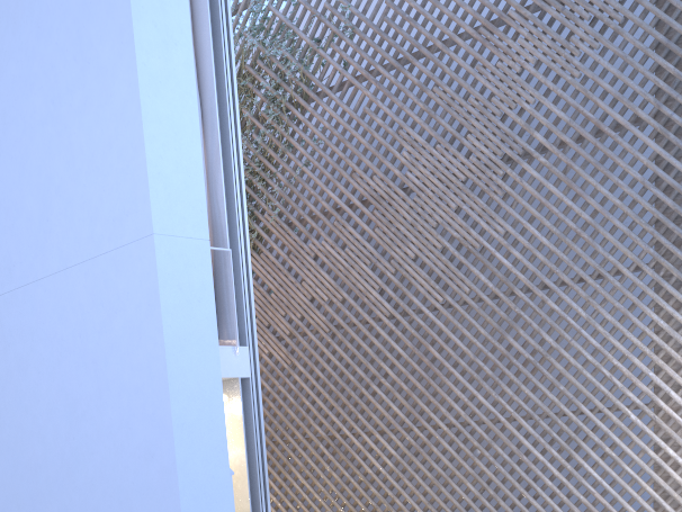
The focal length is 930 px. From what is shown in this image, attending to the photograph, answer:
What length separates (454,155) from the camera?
6791 millimetres

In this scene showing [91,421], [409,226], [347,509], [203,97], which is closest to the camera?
[91,421]

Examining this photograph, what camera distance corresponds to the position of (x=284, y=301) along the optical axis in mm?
7442

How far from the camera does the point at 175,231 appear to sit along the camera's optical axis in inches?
106

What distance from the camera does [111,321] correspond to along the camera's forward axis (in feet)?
9.05

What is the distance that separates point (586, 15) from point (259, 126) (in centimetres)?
245

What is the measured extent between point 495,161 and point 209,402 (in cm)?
419

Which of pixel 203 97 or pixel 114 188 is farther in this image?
pixel 203 97

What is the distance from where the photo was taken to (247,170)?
25.6 feet

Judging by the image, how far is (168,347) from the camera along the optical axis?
2593 mm

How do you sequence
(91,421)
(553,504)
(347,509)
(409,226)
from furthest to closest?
(347,509) → (409,226) → (553,504) → (91,421)

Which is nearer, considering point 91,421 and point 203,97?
point 91,421

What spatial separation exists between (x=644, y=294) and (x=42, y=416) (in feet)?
13.1

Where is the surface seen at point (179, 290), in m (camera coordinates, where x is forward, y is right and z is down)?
(2.66, -0.43, 0.08)

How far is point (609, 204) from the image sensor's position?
7.25 metres

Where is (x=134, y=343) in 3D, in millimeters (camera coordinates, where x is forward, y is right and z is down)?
(2679, -571, 219)

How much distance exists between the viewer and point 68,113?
9.63 ft

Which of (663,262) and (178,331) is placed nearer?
(178,331)

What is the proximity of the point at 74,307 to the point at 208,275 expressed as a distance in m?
0.46

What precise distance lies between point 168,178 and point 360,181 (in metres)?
4.47

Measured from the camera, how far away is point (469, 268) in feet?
21.5

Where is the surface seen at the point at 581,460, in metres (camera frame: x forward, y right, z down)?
(5.90, 1.51, 1.20)

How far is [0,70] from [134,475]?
4.32 ft
